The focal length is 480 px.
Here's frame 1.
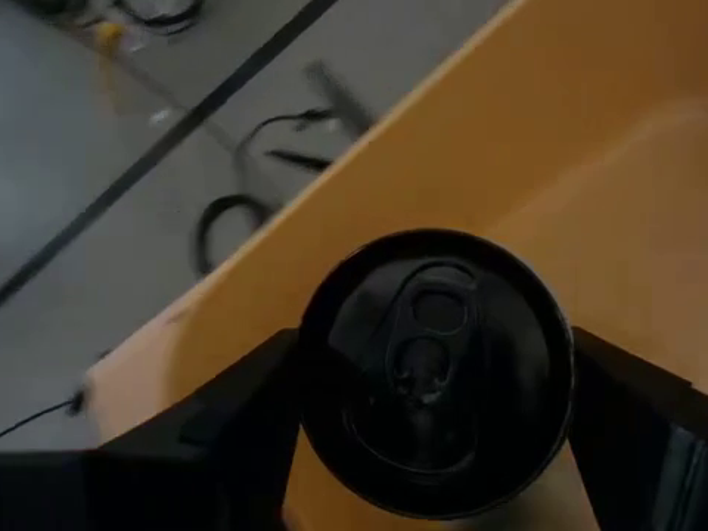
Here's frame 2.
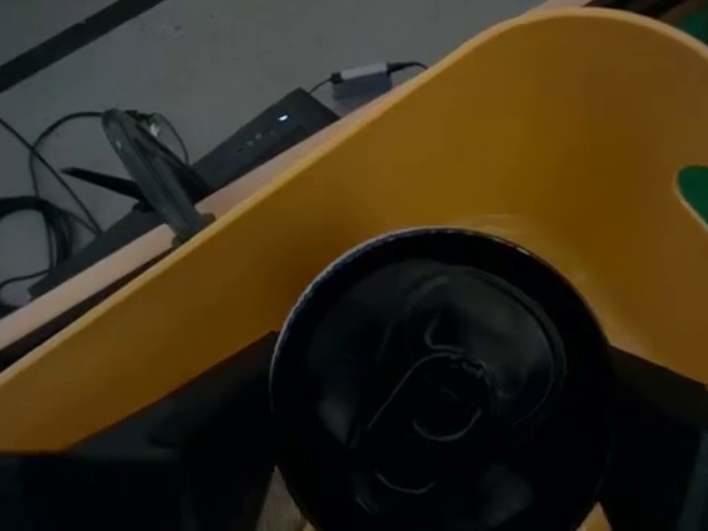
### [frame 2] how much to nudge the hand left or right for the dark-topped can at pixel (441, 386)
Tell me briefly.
0.2 cm right, roughly.

